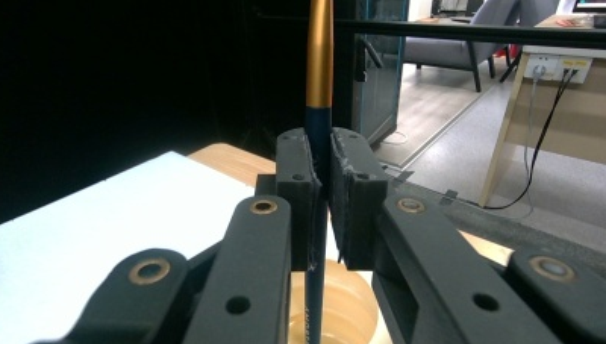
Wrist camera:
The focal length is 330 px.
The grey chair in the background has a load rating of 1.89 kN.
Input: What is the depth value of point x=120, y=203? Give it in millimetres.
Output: ~459 millimetres
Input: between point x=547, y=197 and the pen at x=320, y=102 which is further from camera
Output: Point x=547, y=197
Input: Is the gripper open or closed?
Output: The gripper is closed around the thin blue and gold stick.
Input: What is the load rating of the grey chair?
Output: The grey chair's load rating is 1.89 kN.
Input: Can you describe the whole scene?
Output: Two dark gripper fingers hold a thin blue and gold stick above a round yellowish container on a table with a white surface on the left. Behind the table is a dark area on the left, and on the right there is a room with a grey chair, a desk and some cables plugged into a power outlet.
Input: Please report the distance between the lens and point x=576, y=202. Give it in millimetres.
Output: ~1541 millimetres
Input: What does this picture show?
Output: A dark gripper holds a slim dark blue and gold stick upright over a round, pale yellowish container, with an office-like room in the background.
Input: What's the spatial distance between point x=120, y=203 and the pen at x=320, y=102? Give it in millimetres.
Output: ~448 millimetres
